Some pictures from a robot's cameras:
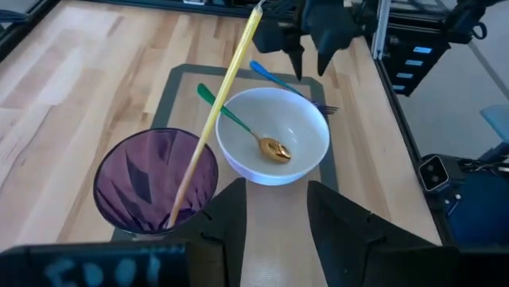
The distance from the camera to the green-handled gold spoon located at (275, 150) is 407 millimeters.
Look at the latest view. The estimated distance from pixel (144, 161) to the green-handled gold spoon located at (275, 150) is 204 millimeters.
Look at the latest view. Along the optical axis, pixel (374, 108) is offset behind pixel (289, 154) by 120 millimeters.
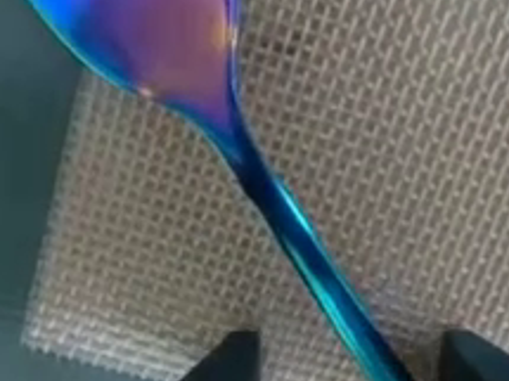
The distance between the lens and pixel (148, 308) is 107 millimeters.
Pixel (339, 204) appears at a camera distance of 101 millimeters.
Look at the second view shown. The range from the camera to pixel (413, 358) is 108 millimeters.
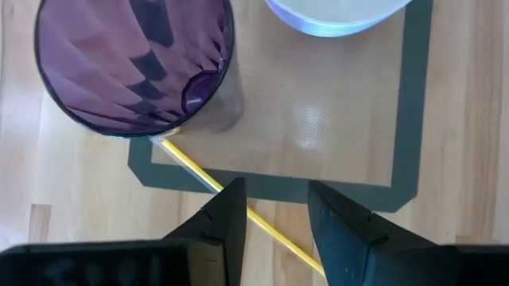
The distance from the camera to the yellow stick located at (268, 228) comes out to 323 millimeters.
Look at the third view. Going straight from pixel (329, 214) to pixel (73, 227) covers 380 millimeters.
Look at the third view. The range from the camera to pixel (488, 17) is 305 millimeters.
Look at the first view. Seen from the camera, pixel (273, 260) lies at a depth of 344 millimeters.
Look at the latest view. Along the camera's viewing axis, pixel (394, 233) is 64 millimeters out.
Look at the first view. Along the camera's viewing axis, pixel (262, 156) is 410 millimeters out.
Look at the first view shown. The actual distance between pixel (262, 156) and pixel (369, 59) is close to 425 millimeters.
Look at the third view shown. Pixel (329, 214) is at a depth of 83 millimeters.
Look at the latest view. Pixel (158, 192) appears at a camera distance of 331 millimeters.
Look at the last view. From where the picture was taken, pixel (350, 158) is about 315 millimeters away.
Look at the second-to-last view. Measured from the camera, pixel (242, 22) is 93 millimeters away.
